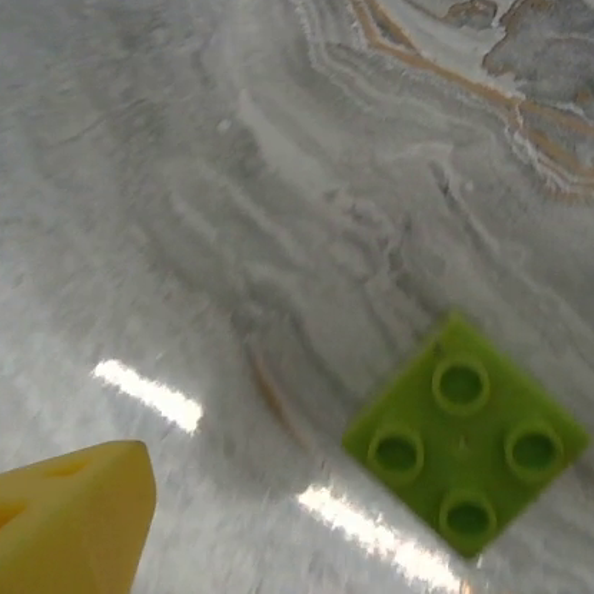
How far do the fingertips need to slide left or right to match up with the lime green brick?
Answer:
Right by 15mm.
